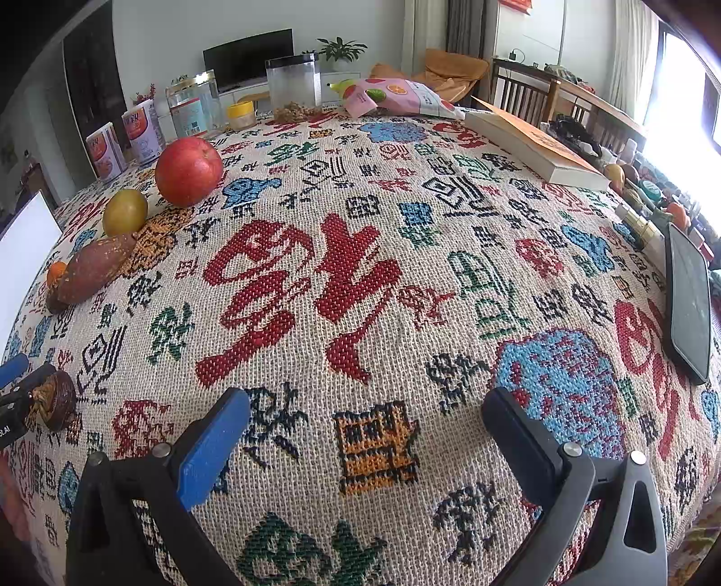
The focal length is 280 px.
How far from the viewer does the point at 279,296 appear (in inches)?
5.72

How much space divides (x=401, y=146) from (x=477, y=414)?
27.8 centimetres

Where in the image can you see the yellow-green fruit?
(125, 212)

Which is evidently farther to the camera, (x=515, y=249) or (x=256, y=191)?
(x=256, y=191)

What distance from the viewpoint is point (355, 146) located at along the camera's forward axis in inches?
10.50

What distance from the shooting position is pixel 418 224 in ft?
0.600

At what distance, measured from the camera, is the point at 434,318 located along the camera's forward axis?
0.446 feet

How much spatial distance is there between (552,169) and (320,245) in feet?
0.883

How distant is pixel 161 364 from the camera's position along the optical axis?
0.390 ft

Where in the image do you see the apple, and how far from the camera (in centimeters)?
[187,171], 17.6 centimeters

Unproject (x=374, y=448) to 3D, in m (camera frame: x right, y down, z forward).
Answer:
(0.004, 0.054, 0.099)

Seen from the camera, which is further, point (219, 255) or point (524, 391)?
point (219, 255)

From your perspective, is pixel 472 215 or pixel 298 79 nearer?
pixel 472 215

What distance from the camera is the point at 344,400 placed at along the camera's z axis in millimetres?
112

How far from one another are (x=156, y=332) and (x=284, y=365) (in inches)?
3.46

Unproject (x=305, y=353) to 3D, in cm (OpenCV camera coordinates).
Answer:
(-2.7, 2.0, 12.5)

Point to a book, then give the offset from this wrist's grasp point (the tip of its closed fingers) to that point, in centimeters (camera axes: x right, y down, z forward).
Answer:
[537,149], offset (20.1, -22.5, 10.9)

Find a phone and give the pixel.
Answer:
(689, 302)

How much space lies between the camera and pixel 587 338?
0.125 meters

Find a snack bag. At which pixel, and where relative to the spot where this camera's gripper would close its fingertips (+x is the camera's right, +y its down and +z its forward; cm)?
(401,97), offset (5.4, -35.7, 19.6)

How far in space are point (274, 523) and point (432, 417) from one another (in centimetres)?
7.8

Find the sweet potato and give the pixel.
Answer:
(92, 267)

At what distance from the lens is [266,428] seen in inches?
4.08
